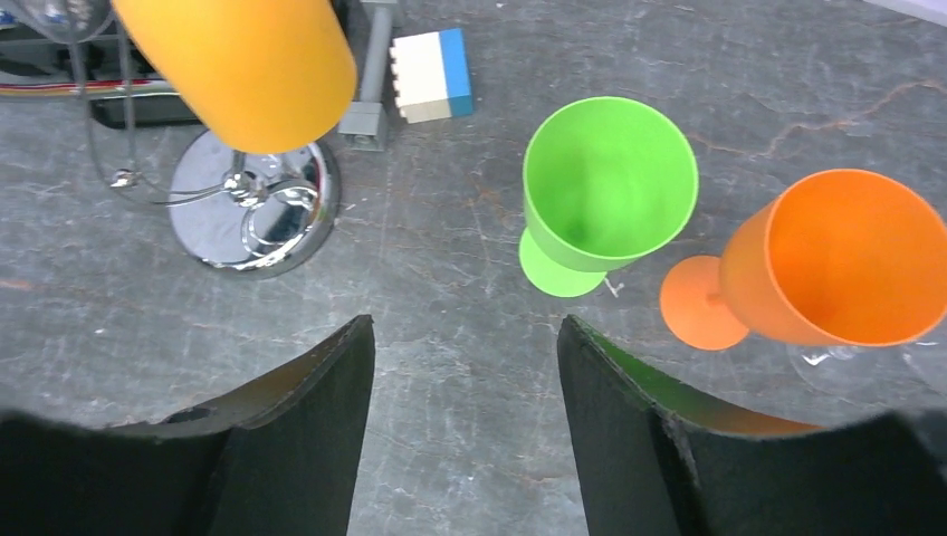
**To get closer to the orange goblet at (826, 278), which way should the gripper slide sideways in the camera's view, left or right? Return JSON.**
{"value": "right"}

**If a crop mistakenly cut the orange goblet out of the photo, which half was kept, right or left? Return JSON.**
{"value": "left"}

